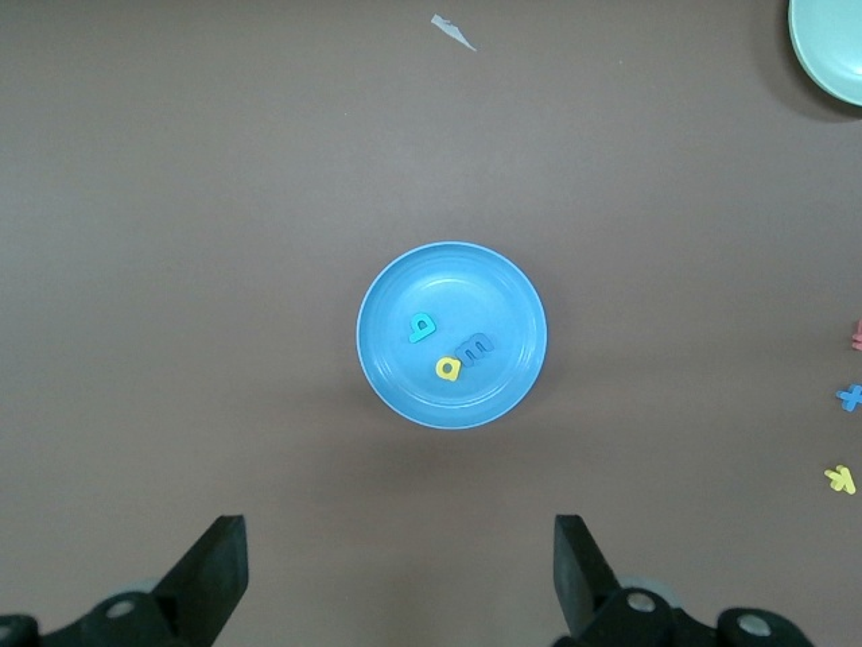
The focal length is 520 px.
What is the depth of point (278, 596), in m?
0.61
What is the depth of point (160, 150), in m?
0.55
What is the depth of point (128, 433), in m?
0.59
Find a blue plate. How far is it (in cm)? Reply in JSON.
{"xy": [455, 302], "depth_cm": 55.8}
